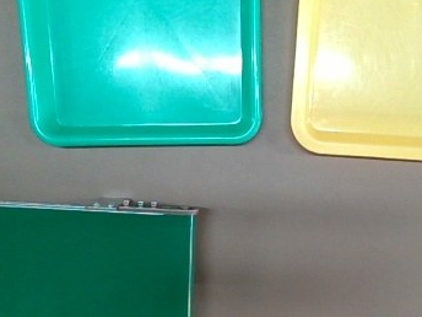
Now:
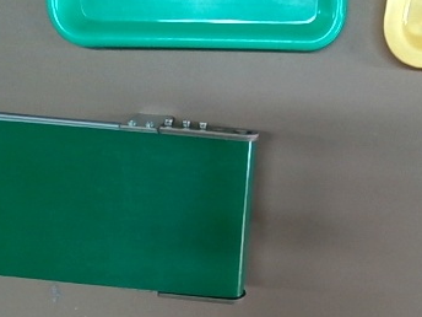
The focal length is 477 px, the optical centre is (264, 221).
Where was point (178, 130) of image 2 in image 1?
[134, 209]
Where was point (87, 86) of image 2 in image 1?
[60, 177]
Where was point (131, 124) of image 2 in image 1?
[96, 205]
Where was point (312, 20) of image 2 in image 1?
[238, 121]
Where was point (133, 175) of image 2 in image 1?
[97, 246]
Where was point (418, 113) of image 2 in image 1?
[327, 188]
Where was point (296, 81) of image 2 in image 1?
[228, 167]
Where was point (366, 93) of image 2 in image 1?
[284, 175]
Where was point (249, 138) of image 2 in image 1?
[191, 212]
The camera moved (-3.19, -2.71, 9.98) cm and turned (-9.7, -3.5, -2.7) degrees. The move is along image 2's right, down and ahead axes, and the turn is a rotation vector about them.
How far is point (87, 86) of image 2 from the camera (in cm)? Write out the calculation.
Same point in image 1: (60, 177)
Lens distortion: small
With the camera's turn undone = (60, 177) rotated by (9.7, 3.5, 2.7) degrees = (92, 86)
Parallax in x = 92 - 87 = 5 px, too small to triangulate
Depth ≈ 44.9 cm
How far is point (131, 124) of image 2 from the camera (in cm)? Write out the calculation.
Same point in image 1: (96, 205)
Lens distortion: small
With the camera's turn undone = (96, 205) rotated by (9.7, 3.5, 2.7) degrees = (128, 117)
Parallax in y = 117 - 124 = -7 px, too small to triangulate
Depth ≈ 40.4 cm
